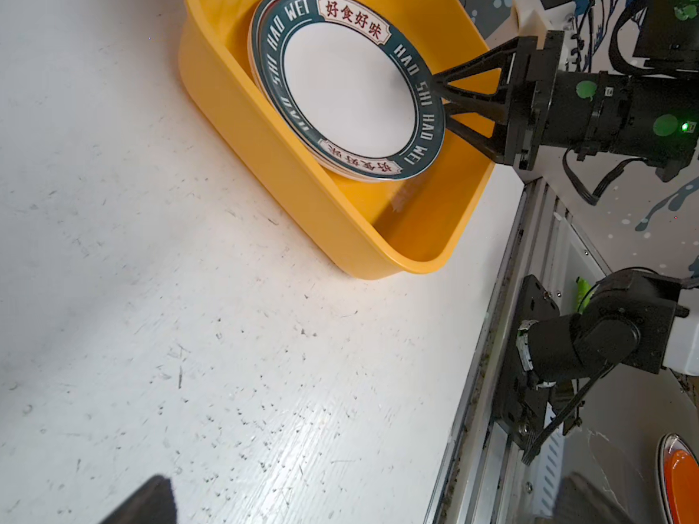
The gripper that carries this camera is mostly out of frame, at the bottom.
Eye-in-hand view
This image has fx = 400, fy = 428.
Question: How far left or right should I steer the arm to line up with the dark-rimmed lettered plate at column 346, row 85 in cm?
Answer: left 1.1 cm

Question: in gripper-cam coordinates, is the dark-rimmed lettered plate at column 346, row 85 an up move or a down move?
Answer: up

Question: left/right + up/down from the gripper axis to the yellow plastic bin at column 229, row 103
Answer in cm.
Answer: left 8.2 cm, up 6.0 cm

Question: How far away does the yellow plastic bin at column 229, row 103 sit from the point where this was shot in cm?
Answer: 25.2 cm

